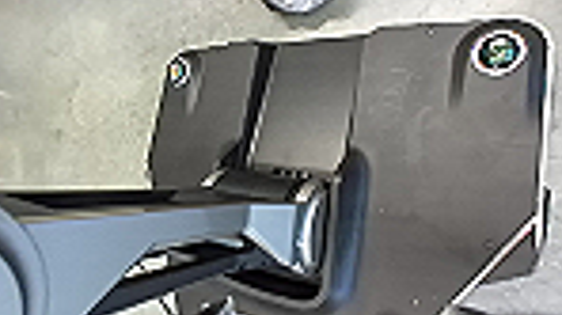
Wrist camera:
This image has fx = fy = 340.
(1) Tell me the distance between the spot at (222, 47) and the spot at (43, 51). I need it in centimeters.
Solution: 122.9 cm
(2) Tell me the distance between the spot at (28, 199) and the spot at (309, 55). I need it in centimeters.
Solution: 47.2 cm
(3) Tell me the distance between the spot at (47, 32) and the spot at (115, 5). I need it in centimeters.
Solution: 44.6 cm
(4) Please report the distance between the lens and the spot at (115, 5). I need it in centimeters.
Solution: 123.7 cm
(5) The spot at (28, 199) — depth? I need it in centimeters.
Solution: 24.9 cm
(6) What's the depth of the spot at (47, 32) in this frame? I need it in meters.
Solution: 1.459 m
